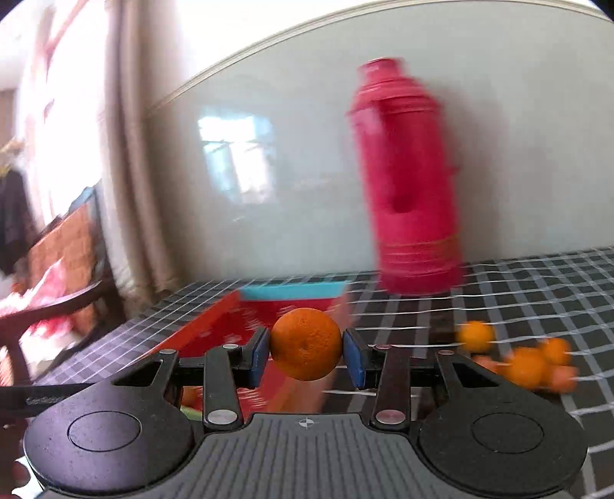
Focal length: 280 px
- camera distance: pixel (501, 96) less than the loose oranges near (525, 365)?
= Nope.
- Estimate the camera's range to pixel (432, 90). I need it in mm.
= 406
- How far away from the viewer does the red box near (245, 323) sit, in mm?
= 405
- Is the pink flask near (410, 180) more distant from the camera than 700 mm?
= Nope.
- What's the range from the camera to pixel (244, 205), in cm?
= 63.2
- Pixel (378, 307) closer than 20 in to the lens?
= Yep.
